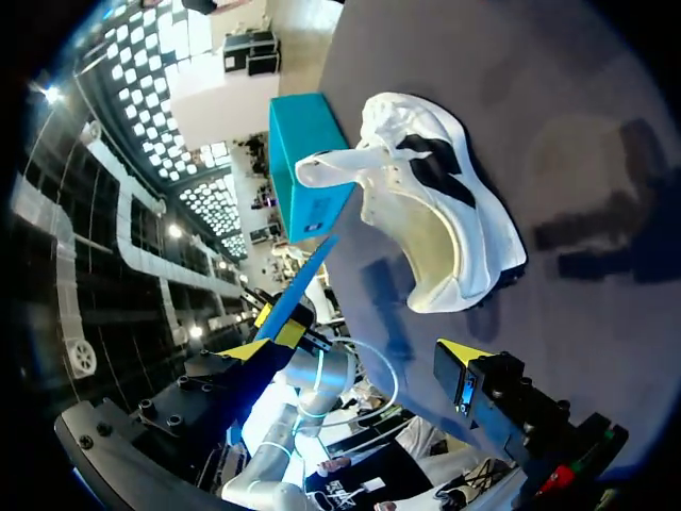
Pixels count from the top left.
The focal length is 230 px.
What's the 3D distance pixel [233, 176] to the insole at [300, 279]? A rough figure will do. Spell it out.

Seven hundred seventy-four centimetres

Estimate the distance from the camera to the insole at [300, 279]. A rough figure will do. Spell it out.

Sixteen centimetres

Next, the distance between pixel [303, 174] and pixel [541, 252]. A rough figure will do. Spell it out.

Twenty-five centimetres

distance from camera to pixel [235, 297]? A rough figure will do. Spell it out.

Seven hundred ten centimetres

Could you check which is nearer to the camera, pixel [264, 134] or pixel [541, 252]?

Pixel [541, 252]

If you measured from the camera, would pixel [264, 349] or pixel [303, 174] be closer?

Pixel [264, 349]

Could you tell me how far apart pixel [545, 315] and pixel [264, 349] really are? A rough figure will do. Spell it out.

Twenty-five centimetres

